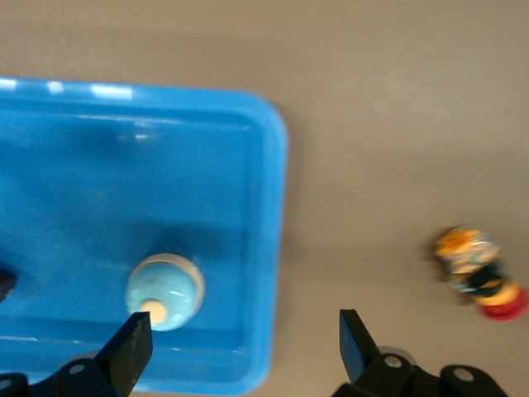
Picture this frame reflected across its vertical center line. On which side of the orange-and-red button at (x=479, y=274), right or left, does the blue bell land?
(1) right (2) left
1
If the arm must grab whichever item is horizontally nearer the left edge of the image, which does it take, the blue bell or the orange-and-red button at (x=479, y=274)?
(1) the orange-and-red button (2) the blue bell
2
